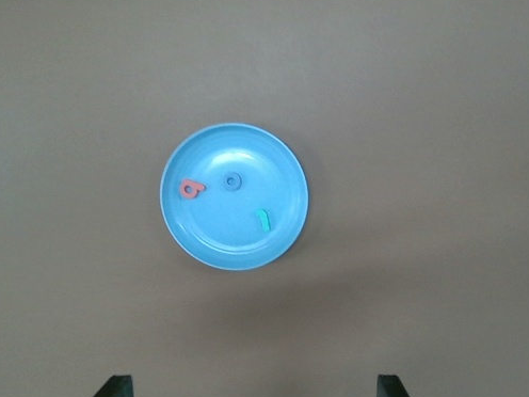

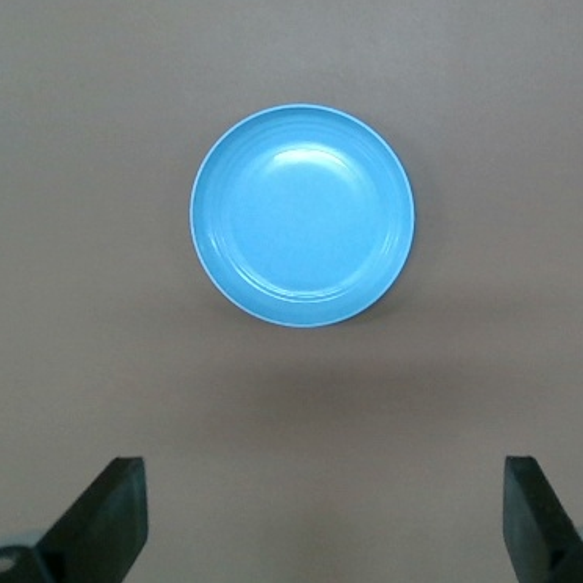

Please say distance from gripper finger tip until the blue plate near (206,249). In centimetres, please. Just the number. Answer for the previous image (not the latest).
42.5
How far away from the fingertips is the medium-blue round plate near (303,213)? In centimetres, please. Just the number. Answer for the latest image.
40.1
